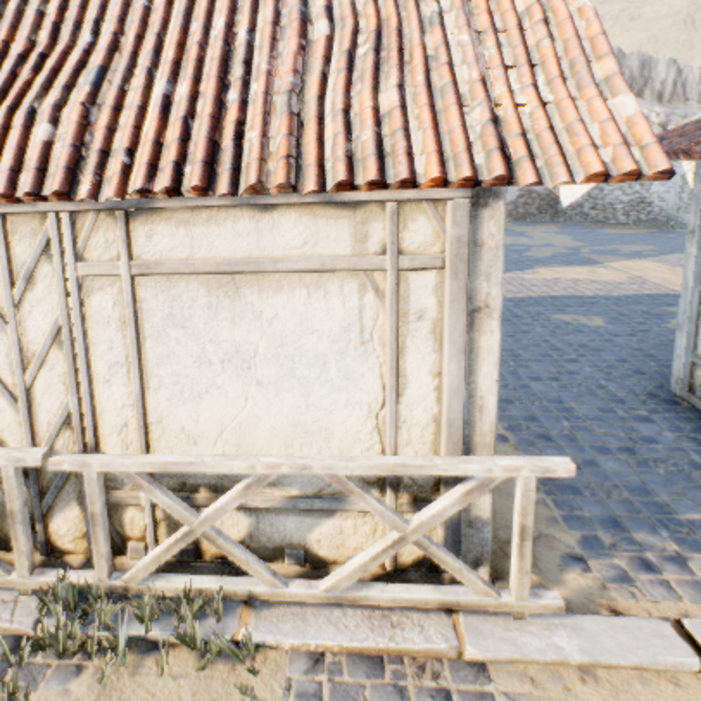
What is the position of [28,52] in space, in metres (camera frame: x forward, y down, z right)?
(3.97, -2.46, -2.66)

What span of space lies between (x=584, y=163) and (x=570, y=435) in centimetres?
406

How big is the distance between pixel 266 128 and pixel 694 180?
5911 millimetres

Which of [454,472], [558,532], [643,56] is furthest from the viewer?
[643,56]

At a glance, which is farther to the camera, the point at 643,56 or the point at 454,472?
the point at 643,56

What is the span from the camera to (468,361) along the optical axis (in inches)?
156

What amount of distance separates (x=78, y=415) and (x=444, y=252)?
286 centimetres

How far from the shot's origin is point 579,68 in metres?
3.80

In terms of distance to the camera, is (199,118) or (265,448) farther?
(265,448)

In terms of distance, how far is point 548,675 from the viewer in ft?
12.7

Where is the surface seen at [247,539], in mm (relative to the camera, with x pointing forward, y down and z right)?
(4340, 1404, -808)

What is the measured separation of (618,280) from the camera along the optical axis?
14.6 meters

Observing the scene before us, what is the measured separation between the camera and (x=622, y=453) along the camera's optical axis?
6.47m

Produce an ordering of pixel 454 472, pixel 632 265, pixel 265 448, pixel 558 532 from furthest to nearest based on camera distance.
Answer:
pixel 632 265 > pixel 558 532 > pixel 265 448 > pixel 454 472

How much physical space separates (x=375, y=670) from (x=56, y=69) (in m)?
4.84

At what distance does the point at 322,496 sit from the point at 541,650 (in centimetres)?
162

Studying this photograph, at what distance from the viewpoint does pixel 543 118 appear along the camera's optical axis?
3611 mm

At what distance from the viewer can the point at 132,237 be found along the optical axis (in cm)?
355

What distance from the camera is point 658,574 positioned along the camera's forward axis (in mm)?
4760

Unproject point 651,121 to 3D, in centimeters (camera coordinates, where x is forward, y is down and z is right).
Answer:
(3979, -1609, 2056)

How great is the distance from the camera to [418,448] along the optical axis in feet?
13.5

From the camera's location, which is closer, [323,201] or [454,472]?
[323,201]

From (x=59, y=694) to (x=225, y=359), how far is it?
2.25 m
